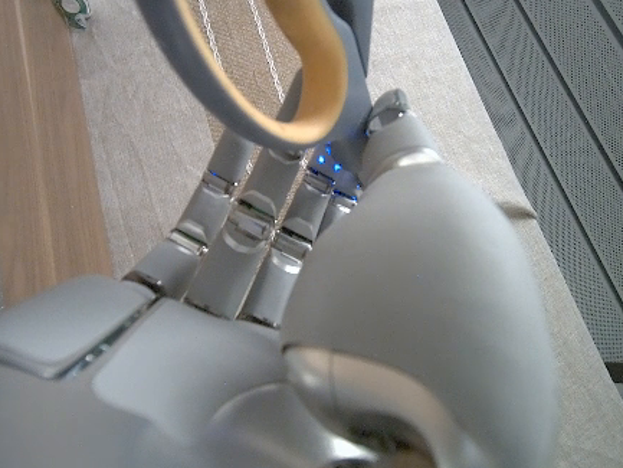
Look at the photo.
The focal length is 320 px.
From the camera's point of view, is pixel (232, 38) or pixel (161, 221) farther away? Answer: pixel (232, 38)
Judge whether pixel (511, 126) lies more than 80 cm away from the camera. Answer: Yes.
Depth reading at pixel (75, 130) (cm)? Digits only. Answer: 55.9
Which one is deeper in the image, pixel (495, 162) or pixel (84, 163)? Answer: pixel (495, 162)
